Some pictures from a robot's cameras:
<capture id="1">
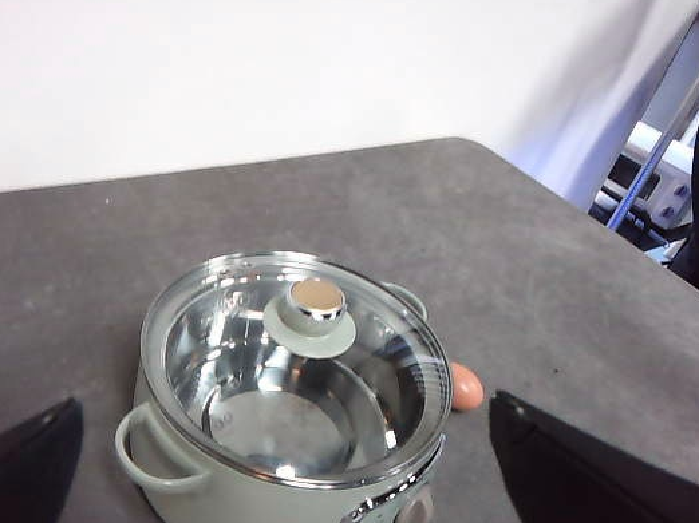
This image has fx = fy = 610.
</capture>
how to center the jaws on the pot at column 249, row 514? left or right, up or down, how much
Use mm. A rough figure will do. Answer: left 24 mm, down 201 mm
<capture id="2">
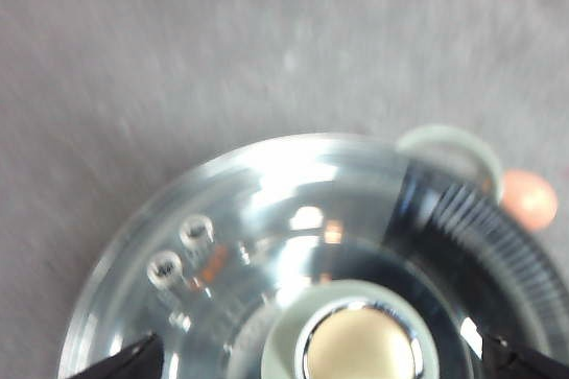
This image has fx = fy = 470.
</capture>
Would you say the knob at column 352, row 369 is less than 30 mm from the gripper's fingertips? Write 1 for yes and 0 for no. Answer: 0
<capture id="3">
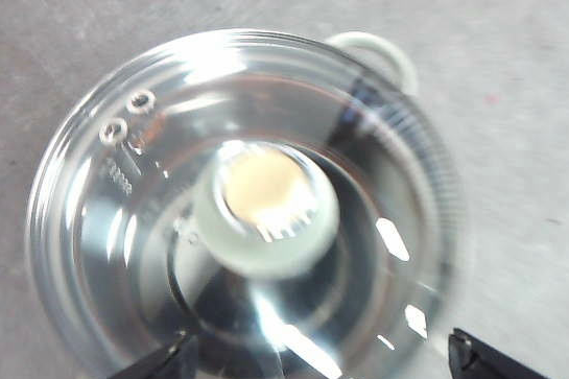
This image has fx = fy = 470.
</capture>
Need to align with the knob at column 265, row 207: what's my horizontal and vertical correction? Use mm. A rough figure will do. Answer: left 26 mm, up 15 mm
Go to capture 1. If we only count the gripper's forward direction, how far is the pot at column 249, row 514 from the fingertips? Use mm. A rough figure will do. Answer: 205 mm
